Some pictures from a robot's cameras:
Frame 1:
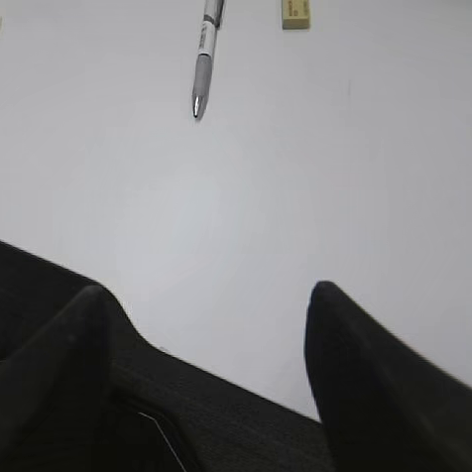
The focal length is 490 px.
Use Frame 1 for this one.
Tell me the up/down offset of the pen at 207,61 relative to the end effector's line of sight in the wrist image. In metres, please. up: 0.028 m
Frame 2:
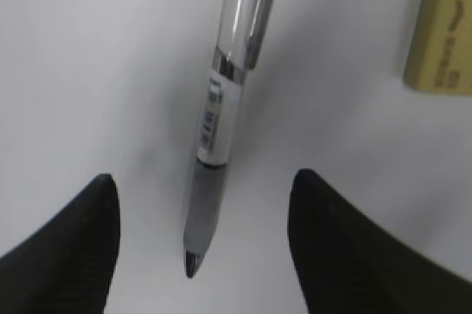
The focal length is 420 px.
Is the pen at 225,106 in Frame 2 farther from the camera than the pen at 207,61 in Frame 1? no
